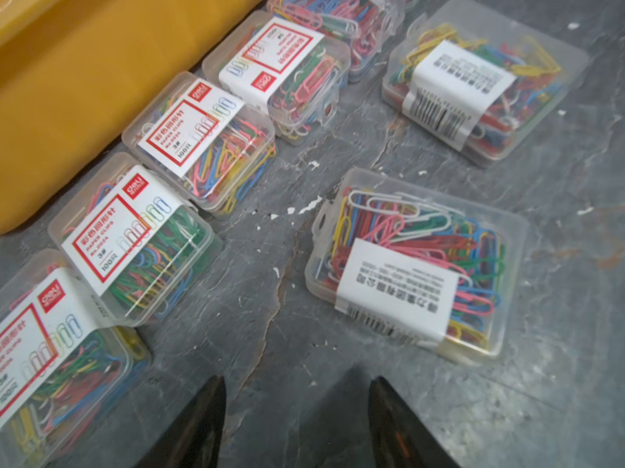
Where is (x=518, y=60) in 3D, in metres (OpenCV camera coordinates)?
(0.091, -0.072, 0.122)

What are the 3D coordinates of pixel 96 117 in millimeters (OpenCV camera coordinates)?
(-120, -61, 139)

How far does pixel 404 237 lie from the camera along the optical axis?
10.0 cm

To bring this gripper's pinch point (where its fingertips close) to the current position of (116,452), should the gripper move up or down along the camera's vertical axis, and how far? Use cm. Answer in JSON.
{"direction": "down", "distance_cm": 3.4}

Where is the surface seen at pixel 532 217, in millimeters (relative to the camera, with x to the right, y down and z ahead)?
(95, -7, 119)

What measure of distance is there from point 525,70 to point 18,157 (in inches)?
9.45

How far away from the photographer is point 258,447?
0.100 m

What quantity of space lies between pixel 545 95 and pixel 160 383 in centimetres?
20.1

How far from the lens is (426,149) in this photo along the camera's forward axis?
136 millimetres

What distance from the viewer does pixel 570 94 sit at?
13.8cm

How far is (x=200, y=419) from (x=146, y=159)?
0.364 ft

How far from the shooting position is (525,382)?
99mm

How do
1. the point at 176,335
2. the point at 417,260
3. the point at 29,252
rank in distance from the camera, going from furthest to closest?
the point at 29,252 → the point at 176,335 → the point at 417,260

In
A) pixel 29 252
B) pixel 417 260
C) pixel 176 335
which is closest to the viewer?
pixel 417 260

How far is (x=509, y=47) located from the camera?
0.124 metres

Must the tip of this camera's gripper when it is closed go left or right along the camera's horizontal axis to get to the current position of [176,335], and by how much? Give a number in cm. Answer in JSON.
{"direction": "left", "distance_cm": 5.8}

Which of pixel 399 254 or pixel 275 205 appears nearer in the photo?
pixel 399 254

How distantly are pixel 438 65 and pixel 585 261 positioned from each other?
97 mm

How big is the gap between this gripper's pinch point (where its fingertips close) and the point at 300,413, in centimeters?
1.7

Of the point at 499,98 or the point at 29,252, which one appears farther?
the point at 29,252

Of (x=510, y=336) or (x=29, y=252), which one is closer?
(x=510, y=336)

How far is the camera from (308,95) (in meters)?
0.129

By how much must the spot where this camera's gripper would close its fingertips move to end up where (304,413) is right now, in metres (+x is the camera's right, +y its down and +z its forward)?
(0.002, 0.015, 0.007)

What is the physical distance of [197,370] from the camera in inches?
4.38

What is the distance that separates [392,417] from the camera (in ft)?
0.238

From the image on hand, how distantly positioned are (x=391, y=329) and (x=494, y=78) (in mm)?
106
